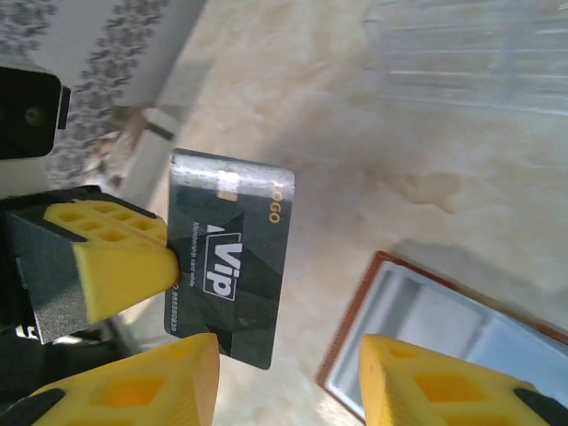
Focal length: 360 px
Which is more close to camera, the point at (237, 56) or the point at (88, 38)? the point at (237, 56)
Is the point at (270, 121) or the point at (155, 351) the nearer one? the point at (155, 351)
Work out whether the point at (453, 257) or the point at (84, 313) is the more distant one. the point at (453, 257)
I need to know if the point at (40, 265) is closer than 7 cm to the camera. no
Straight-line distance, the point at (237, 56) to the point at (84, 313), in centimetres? 41.9 cm
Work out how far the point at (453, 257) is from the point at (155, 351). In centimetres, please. 19.9 cm
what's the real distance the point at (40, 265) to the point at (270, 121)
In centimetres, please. 28.5 cm
